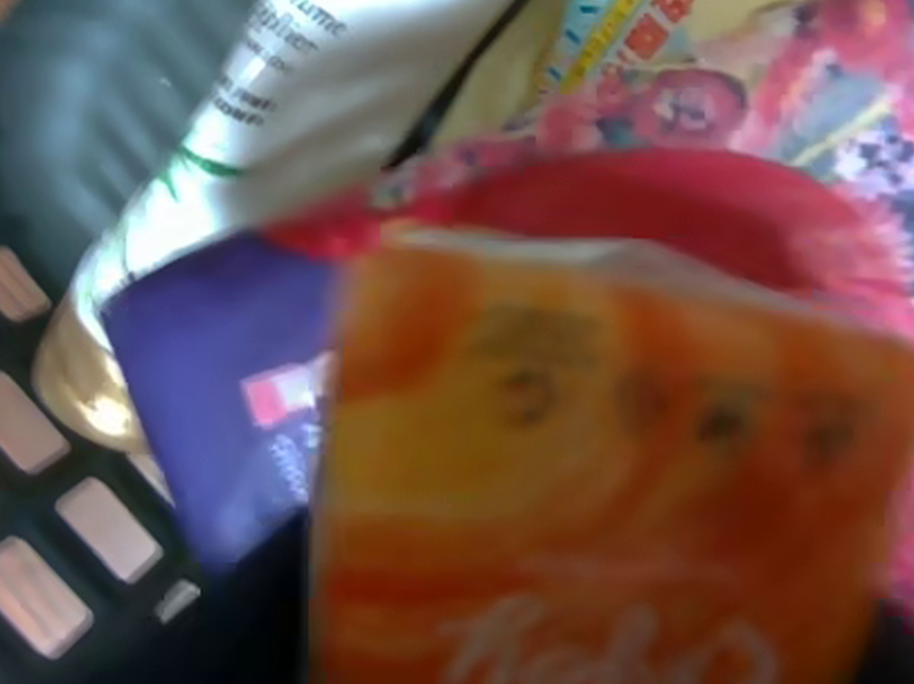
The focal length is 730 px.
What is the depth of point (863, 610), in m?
0.065
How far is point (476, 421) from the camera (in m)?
0.061
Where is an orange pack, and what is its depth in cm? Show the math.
Pixel: (626, 433)
Endpoints: (325, 458), (901, 484)
Size in the image = √((901 − 325)² + (484 − 458)²) = 577 px
True size ≈ 5.1 cm
Depth = focal length × true size / size in the image = 730 × 5.1 / 577 = 6.5 cm
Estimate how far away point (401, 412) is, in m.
0.061
